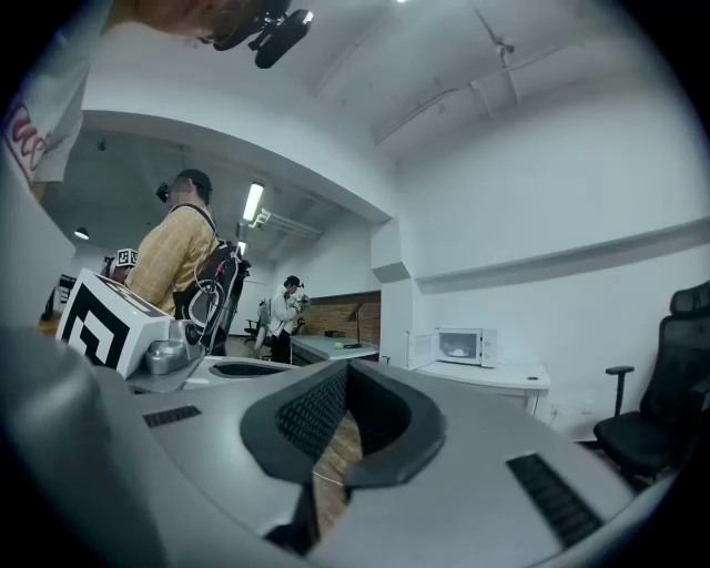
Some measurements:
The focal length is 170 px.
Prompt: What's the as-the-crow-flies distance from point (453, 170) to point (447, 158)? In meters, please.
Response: Around 0.21 m.

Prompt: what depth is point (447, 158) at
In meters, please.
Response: Around 1.46 m.

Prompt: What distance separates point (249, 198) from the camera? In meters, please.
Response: Around 2.40 m.

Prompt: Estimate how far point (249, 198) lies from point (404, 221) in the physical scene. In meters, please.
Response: Around 2.54 m.

